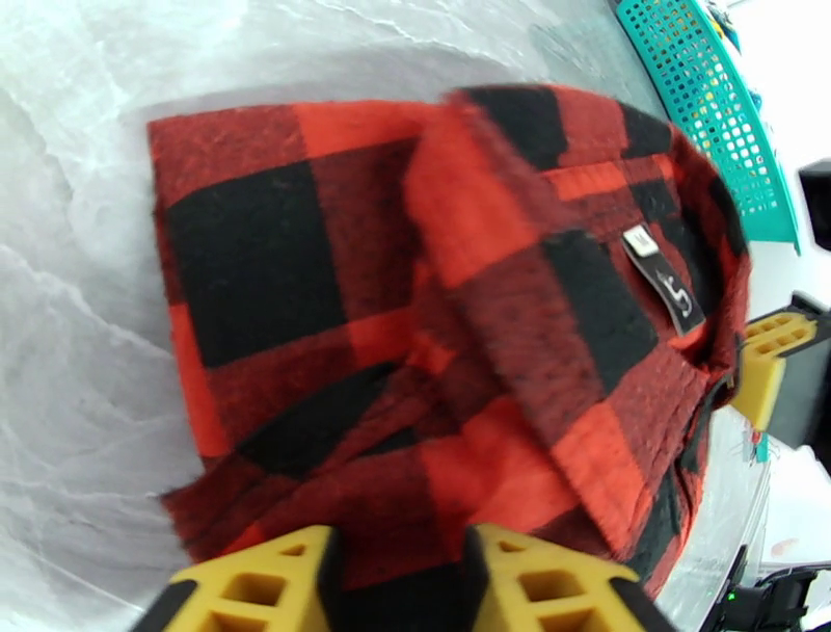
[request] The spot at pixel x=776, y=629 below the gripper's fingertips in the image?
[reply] yes
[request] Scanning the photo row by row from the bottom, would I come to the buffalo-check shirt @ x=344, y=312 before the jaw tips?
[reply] no
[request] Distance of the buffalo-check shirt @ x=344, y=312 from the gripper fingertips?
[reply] 2.3 inches
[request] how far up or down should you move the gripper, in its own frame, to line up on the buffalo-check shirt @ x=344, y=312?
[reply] up: 1.4 inches
